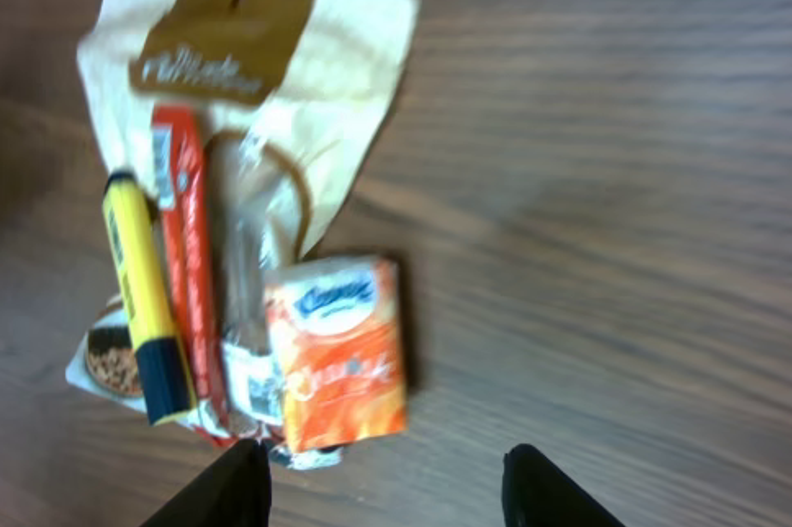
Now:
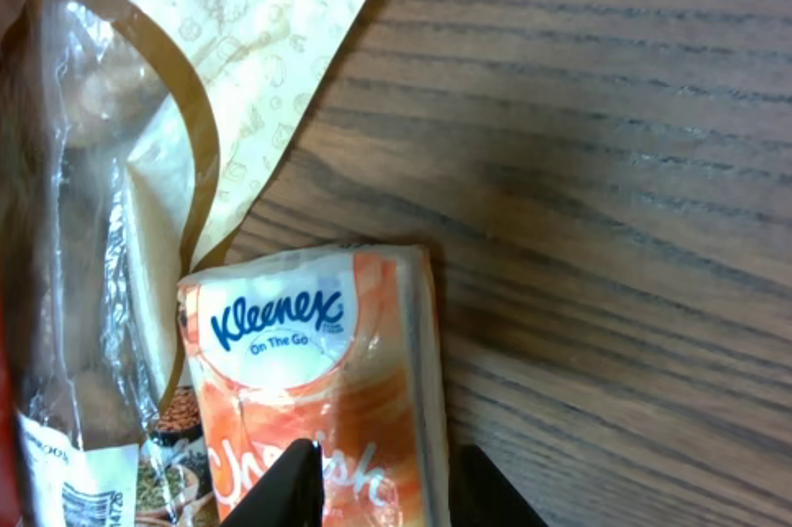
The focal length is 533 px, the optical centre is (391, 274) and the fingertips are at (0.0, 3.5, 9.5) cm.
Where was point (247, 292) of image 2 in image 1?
[315, 285]
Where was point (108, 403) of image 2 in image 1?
[263, 336]
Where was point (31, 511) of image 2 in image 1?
[228, 392]
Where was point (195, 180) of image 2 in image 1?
[300, 216]
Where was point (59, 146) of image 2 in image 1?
[236, 209]
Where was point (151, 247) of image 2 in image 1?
[280, 253]
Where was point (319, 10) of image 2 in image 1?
[358, 127]
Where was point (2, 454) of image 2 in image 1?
[215, 362]
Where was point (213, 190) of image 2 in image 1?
[309, 220]
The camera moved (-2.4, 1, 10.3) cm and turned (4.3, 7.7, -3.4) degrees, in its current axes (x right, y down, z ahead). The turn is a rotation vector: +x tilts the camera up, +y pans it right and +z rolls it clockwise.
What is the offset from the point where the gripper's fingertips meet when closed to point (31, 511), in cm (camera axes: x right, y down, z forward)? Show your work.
Same point in image 1: (228, 392)
Lens distortion: small
Corrected for the turn = (228, 392) rotated by (-4.3, -7.7, 3.4) degrees = (133, 430)
Parallax in x = 133 − 31 = 102 px
Pixels from centre = 133 − 391 = -258 px
Depth = (focal length × move right − pixels from centre × move ahead) / parallax = (533 × (-2.4) − (-258) × 10.3) / 102 = (-1279.2 − (-2657.4)) / 102 = 1378.2 / 102 = 13.5 cm
Right of the camera = (x − centre x) × depth / focal length = (31 − 391) × 13.5 / 533 = -9.1 cm
Down from the camera = (y − centre y) × depth / focal length = (511 − 274) × 13.5 / 533 = 6.0 cm
From the fingertips = (right, down, depth) − fingertips = (-9.1, 6.0, 13.5) − (0.0, 3.5, 9.5) = (-9.1, 2.5, 4.0) cm
Between the fingers? no
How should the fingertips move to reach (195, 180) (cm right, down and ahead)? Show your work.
Same point in image 1: (300, 216)
Lens distortion: small
Corrected for the turn = (300, 216) rotated by (-4.3, -7.7, 3.4) degrees = (227, 247)
Parallax in y = 247 − 180 = 67 px
Pixels from centre = 247 − 274 = -27 px
Depth = (focal length × move down − pixels from centre × move ahead) / parallax = (533 × 1 − (-27) × 10.3) / 67 = (533 − (-278.1)) / 67 = 811.1 / 67 = 12.1 cm
Right of the camera = (x − centre x) × depth / focal length = (195 − 391) × 12.1 / 533 = -4.4 cm
Down from the camera = (y − centre y) × depth / focal length = (180 − 274) × 12.1 / 533 = -2.1 cm
From the fingertips = (right, down, depth) − fingertips = (-4.4, -2.1, 12.1) − (0.0, 3.5, 9.5) = (-4.4, -5.6, 2.6) cm
Between the fingers? no
